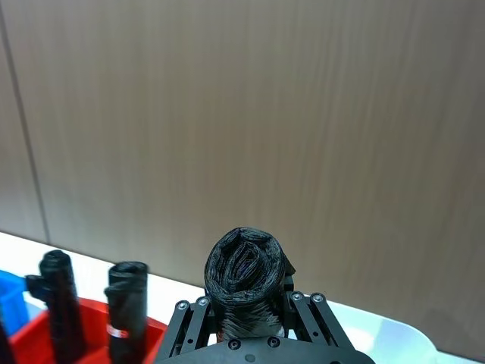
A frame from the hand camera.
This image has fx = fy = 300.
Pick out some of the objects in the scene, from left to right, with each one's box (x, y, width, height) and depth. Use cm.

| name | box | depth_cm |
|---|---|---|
| red plastic bin | [10, 299, 157, 65] | 37.7 |
| translucent white plastic container | [328, 301, 109, 63] | 37.3 |

